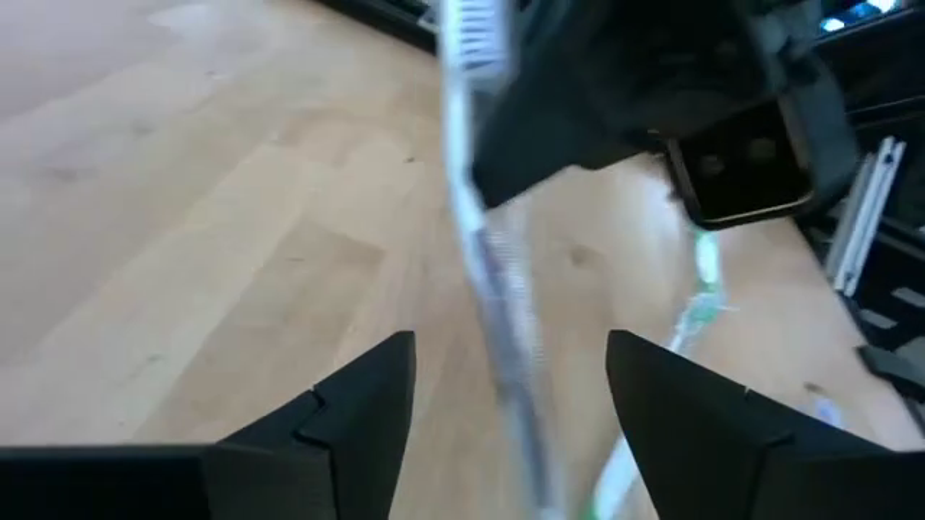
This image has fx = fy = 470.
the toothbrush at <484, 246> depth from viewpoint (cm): 11.0
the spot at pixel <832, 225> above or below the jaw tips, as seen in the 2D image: above
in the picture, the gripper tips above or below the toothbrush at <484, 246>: below
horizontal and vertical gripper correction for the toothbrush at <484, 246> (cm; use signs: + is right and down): [-0.6, -2.2]
